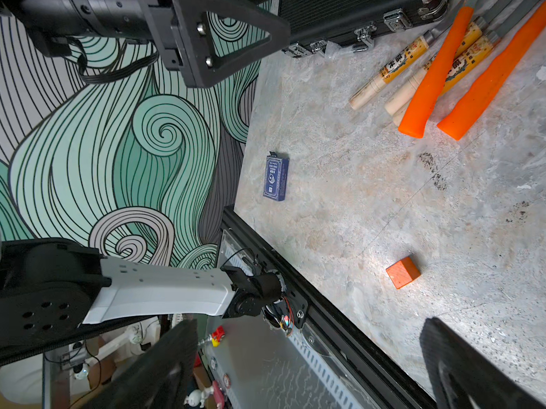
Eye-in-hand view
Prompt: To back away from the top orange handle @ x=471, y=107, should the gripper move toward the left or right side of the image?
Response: left

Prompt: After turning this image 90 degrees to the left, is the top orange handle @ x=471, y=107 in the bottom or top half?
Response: top

